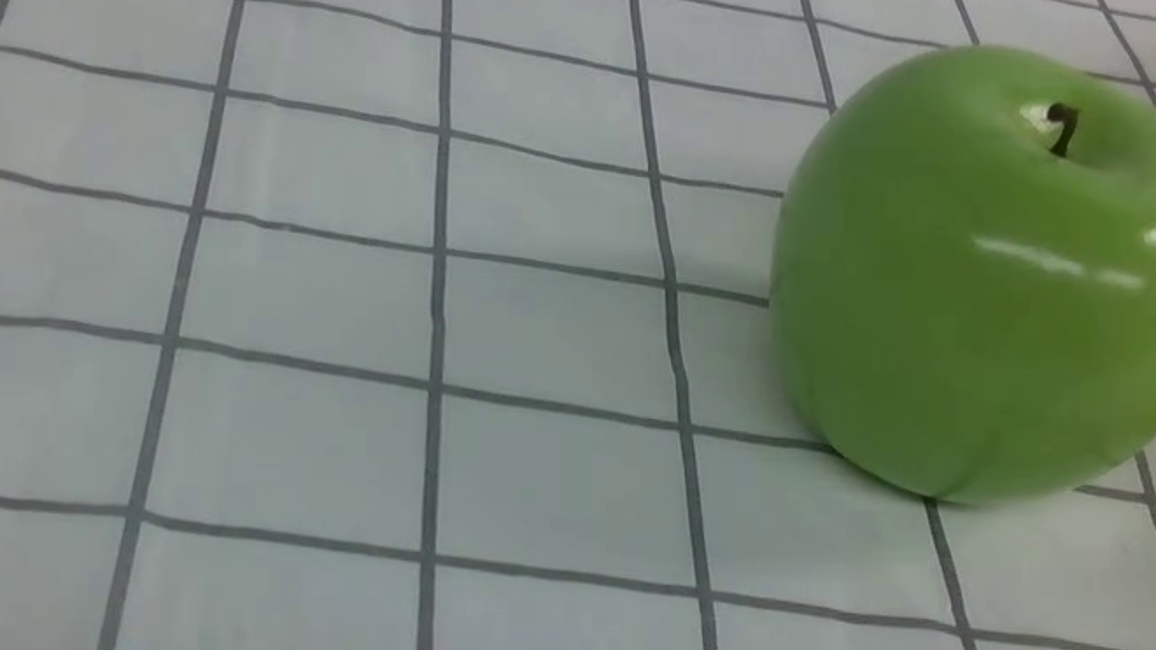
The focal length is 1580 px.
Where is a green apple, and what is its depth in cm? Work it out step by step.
Position in the image: (1006, 274)
Endpoints: (911, 490), (1084, 74)
Span in the image = √((1084 - 911)² + (490 - 74)²) = 451 px
Real span ≈ 7.9 cm
Depth = focal length × real span / span in the image = 1580 × 7.9 / 451 = 27.7 cm
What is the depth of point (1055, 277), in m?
0.253
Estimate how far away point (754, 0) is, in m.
0.413
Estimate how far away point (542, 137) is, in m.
0.351
